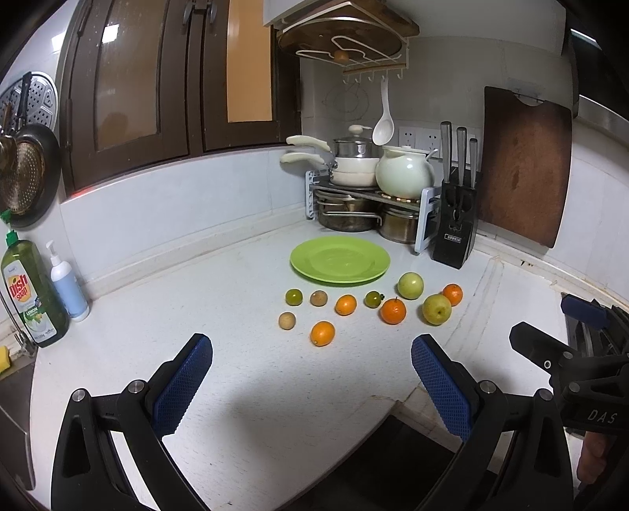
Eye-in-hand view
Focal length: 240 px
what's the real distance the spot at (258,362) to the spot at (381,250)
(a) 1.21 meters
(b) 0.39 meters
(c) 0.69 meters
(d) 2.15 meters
b
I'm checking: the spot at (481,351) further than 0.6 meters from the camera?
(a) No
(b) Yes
a
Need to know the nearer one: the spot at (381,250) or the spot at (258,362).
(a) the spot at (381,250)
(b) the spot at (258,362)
b
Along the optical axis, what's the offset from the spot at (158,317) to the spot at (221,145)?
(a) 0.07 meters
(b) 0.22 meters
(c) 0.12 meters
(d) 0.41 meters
b
